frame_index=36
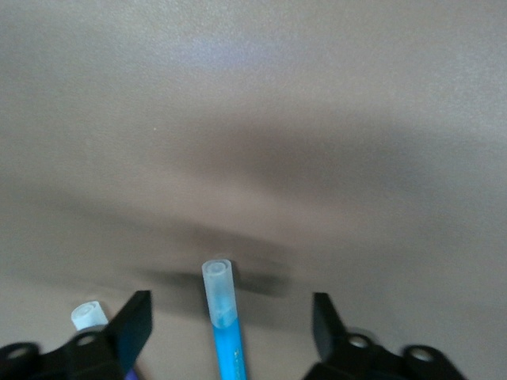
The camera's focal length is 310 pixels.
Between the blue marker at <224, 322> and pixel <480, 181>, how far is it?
approx. 0.147 meters

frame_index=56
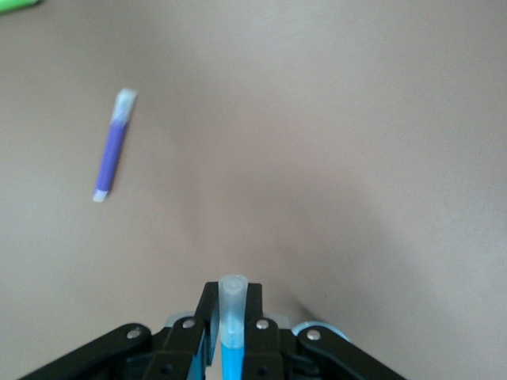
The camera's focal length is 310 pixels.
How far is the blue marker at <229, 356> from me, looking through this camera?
approx. 0.159 meters

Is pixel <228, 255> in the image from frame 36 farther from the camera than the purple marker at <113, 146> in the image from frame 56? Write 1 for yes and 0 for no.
0

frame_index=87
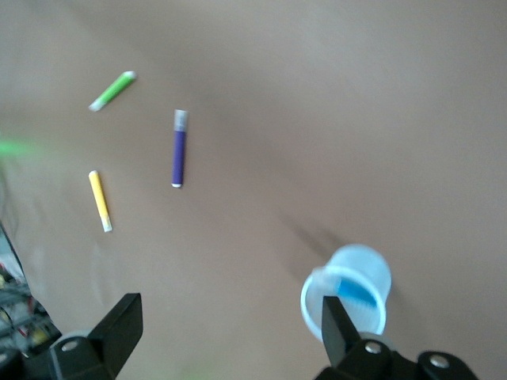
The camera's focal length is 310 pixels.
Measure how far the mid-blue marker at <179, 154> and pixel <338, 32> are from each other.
approx. 0.305 meters

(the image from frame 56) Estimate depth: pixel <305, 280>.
approx. 0.345 meters

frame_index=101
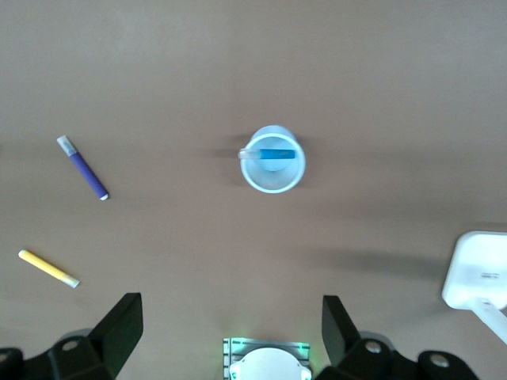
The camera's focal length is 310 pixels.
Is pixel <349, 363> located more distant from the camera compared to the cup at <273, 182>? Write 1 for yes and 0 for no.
0

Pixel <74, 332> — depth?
approx. 0.710 meters

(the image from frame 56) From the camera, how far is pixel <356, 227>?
approx. 0.318 meters

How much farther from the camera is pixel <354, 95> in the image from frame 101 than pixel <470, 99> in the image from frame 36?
0.356 meters

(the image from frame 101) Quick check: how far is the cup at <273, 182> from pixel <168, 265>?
approx. 0.302 meters

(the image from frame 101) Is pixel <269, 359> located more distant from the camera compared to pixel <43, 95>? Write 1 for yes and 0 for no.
1

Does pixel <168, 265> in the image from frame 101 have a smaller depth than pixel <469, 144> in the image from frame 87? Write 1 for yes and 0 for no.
0

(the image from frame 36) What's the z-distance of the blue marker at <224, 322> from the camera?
approx. 0.168 meters

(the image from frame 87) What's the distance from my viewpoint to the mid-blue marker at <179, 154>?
approx. 0.522 meters

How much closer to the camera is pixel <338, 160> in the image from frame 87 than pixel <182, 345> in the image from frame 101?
0.304 meters

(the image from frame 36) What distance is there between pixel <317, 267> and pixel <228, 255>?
approx. 0.048 meters

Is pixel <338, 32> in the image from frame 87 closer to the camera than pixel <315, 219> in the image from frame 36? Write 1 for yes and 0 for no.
0

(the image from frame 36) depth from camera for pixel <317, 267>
approx. 0.162 meters

